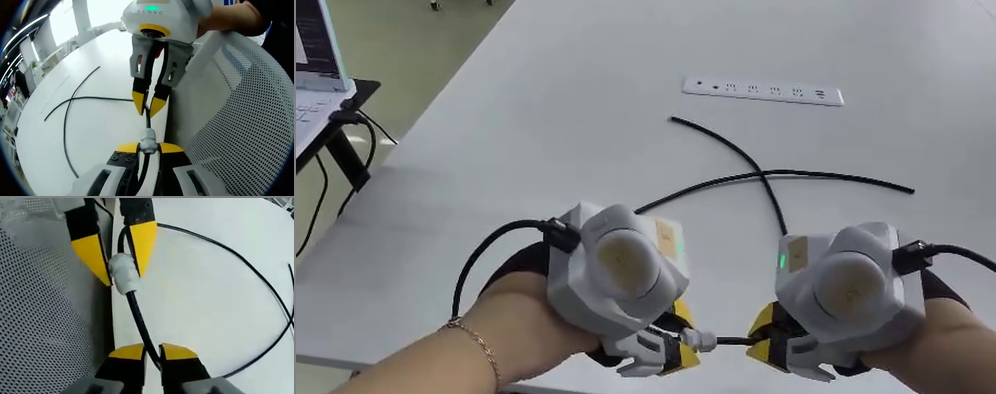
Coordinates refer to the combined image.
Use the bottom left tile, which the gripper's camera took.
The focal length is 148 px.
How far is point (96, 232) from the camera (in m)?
0.09
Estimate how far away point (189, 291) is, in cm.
22.2
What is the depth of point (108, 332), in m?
0.19
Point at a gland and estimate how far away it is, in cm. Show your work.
Pixel: (122, 269)
Edges: (111, 277), (136, 269)
Apparent size = √((136 − 111)² + (277 − 269)²) = 26 px
Actual size ≈ 1.9 cm
Distance = focal length × actual size / apparent size = 148 × 1.9 / 26 = 10.8 cm
